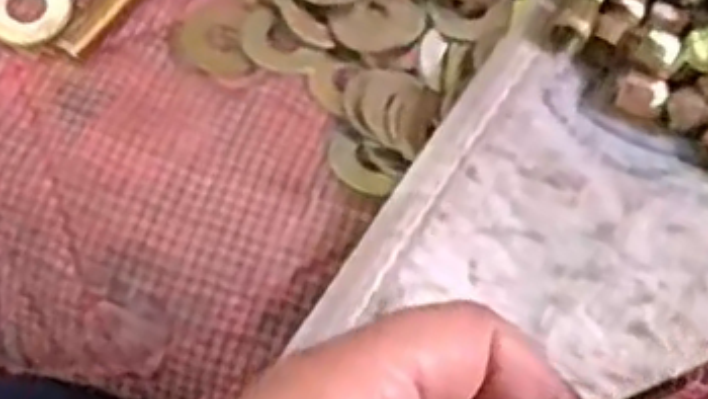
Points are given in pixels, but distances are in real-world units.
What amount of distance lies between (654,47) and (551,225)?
5.9 cm

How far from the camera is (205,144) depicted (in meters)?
0.302

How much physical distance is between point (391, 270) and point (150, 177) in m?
0.068

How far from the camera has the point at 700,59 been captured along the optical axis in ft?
1.010

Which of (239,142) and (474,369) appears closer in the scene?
(474,369)

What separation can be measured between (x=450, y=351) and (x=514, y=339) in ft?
0.054

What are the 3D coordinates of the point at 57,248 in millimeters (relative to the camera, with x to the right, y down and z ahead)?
(-77, 13, 295)

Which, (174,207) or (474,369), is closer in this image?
(474,369)

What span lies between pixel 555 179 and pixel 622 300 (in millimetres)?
36

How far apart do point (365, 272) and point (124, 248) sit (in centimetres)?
6.3

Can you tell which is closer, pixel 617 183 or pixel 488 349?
pixel 488 349

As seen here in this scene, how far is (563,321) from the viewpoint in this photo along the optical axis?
290 mm

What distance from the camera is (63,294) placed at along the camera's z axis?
0.297 meters

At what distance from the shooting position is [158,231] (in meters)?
0.292

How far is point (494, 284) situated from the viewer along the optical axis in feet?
0.959

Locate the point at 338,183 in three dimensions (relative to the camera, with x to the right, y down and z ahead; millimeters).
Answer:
(-4, -4, 306)

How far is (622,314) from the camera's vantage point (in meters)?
0.292

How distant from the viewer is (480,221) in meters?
0.295

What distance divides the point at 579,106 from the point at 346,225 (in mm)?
74

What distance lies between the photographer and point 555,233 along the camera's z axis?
0.973 ft

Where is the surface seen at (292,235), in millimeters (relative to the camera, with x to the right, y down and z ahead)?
(-16, 9, 295)
